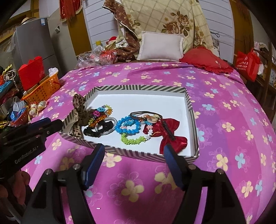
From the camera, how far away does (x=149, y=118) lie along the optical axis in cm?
23.6

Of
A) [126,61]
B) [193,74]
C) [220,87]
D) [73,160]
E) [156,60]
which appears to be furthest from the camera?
[126,61]

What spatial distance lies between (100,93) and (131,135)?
24.1cm

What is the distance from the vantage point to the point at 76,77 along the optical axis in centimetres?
67.0

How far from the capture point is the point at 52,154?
8.55 inches

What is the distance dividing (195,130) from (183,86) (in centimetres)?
25.0

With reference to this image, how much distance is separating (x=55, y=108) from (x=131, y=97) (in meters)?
0.37

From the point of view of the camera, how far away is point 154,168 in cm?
17.3

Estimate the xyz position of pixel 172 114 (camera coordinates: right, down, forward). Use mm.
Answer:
(102, -9, 263)

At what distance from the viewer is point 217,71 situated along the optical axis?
1.444 ft

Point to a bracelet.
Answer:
[127, 125]

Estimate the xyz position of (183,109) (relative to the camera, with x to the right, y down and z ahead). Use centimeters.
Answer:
(14.0, -2.3, 26.8)

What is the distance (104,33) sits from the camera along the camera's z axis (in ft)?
3.07

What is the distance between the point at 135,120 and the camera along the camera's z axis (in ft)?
0.82

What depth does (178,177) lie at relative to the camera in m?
0.07

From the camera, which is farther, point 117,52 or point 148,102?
point 117,52

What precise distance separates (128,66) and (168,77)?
10.89 inches
